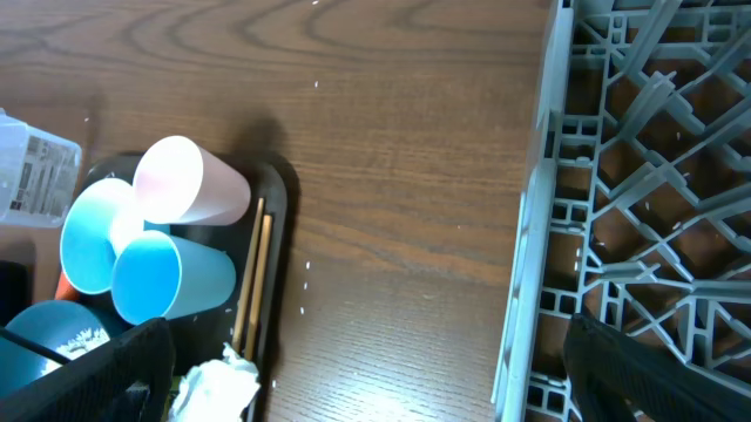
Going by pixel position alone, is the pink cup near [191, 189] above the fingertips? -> yes
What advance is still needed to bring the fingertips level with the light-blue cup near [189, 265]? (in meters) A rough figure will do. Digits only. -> 0.19
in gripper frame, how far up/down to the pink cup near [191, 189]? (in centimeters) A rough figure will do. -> down 5
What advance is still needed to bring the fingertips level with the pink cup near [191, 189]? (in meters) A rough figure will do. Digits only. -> 0.22
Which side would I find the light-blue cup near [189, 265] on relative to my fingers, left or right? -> left
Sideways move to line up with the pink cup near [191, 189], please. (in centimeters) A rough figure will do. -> left 15
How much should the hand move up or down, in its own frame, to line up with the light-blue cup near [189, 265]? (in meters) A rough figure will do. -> down 0.10
